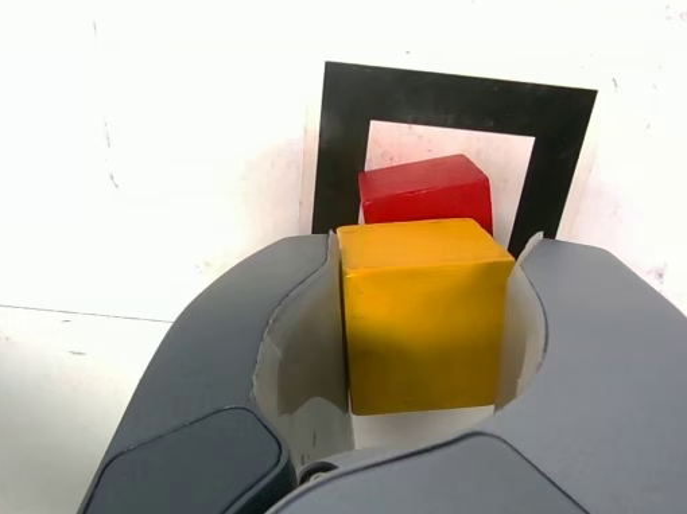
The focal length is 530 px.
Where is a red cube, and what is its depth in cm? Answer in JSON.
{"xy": [426, 190], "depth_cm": 16.2}
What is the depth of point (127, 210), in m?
0.205
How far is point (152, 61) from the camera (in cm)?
18.2
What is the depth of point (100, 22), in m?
0.177
